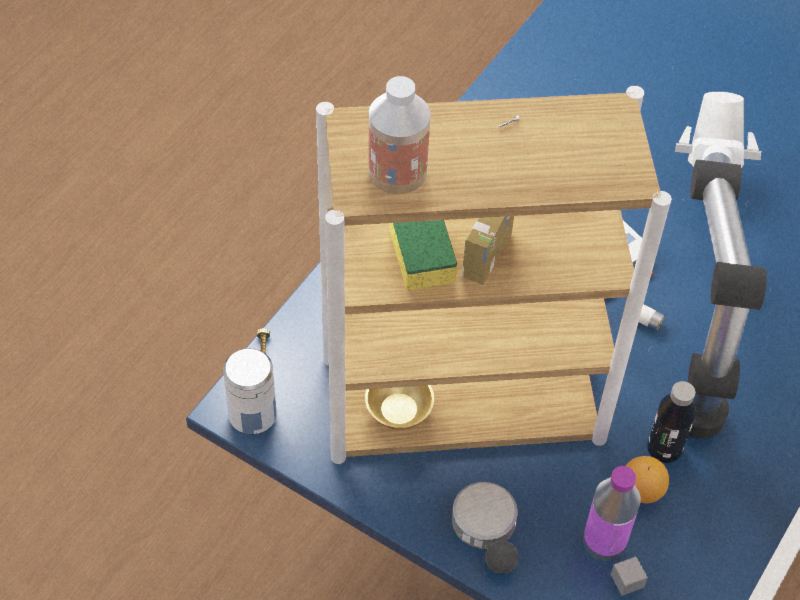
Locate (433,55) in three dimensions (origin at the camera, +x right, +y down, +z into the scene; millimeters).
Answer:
(76, -553, 3421)

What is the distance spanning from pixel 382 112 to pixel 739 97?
878 millimetres

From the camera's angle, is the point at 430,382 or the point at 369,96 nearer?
the point at 430,382

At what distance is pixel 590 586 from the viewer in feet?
6.43

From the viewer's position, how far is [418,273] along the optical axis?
1766 mm

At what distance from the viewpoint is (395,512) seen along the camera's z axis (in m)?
2.01

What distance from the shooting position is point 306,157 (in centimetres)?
323.4

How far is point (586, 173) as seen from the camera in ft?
5.52

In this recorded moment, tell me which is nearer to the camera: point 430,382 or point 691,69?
point 430,382

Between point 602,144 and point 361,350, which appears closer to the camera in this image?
point 602,144

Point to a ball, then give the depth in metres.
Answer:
(501, 557), 1.935 metres

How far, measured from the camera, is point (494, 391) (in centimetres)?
211.0

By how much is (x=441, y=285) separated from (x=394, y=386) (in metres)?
0.19

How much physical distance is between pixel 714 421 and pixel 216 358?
1167 mm

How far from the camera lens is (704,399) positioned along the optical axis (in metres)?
2.04

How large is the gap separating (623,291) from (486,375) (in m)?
0.23

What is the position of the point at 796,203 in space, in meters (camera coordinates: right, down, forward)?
(0.614, -0.150, 2.343)

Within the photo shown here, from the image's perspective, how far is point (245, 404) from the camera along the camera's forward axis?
2.01 metres
